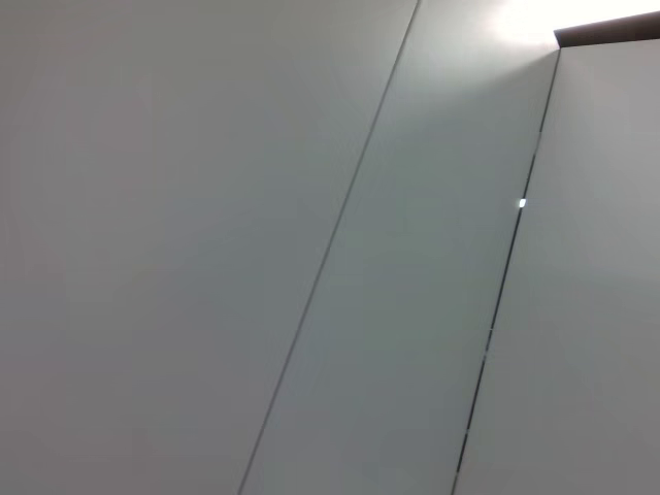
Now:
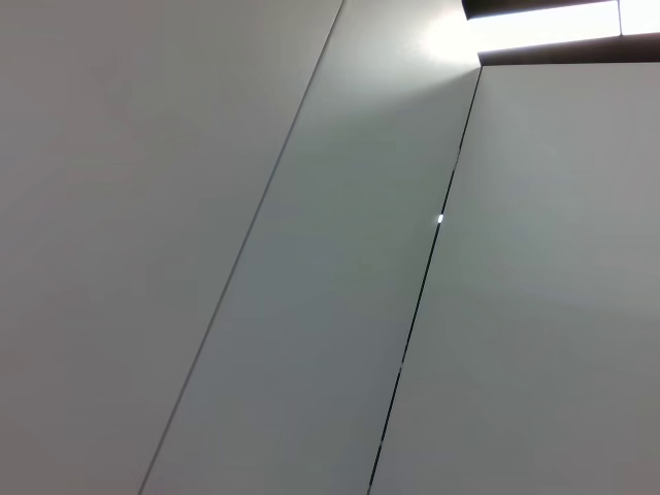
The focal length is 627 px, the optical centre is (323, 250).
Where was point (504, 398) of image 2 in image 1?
[595, 380]
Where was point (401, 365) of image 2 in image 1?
[485, 353]
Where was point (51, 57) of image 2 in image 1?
[162, 83]
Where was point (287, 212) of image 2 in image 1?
[370, 207]
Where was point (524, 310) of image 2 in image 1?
[613, 292]
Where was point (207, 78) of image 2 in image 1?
[294, 88]
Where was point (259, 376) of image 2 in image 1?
[351, 360]
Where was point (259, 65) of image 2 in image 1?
[339, 71]
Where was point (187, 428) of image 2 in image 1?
[289, 407]
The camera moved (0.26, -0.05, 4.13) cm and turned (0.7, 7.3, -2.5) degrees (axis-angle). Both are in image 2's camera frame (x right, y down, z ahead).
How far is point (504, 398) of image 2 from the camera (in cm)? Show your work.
In image 1: (595, 380)
Lens distortion: small
With the camera's turn undone = (595, 380) rotated by (-0.7, -7.3, 2.5) degrees = (499, 392)
Parallax in y = 392 - 398 = -6 px, too small to triangulate
Estimated depth ≈ 81.3 cm
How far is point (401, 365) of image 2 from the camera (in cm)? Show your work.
In image 1: (485, 353)
Lens distortion: small
With the camera's turn undone = (485, 353) rotated by (-0.7, -7.3, 2.5) degrees = (398, 363)
Parallax in x = 398 - 401 = -3 px, too small to triangulate
Estimated depth ≈ 88.6 cm
